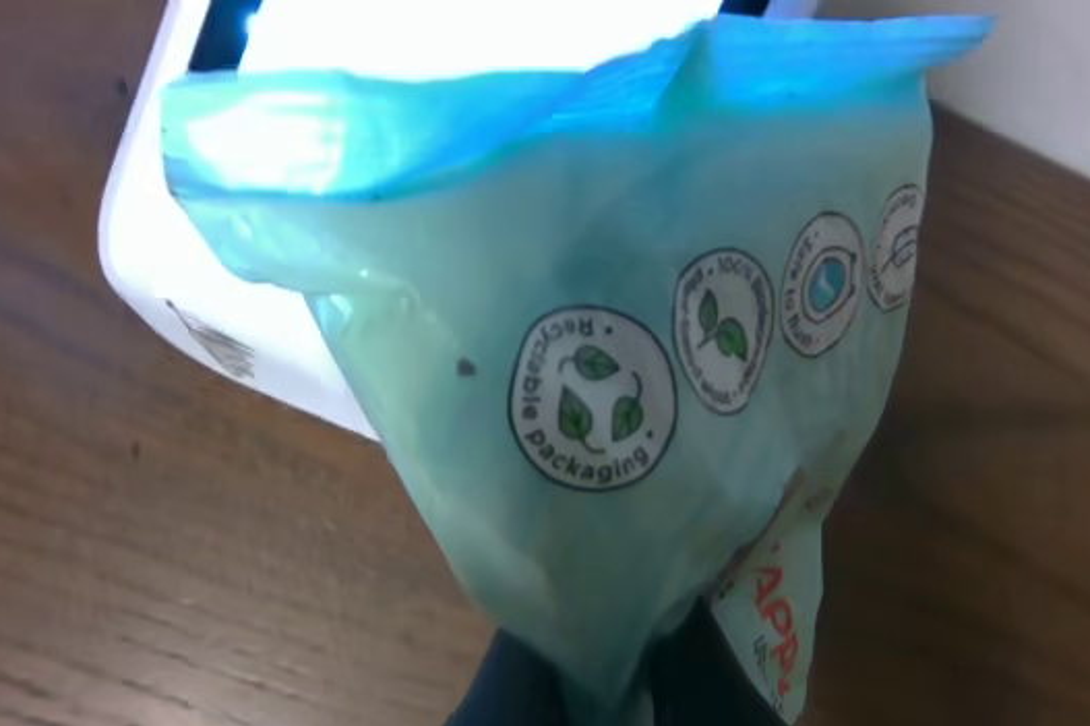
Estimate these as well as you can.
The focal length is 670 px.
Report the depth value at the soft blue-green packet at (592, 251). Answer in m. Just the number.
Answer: 0.068
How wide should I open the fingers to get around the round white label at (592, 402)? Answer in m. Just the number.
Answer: 0.018
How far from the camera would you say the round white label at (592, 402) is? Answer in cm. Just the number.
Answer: 6.8
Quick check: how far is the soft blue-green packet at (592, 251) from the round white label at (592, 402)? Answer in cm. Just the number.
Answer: 1.5
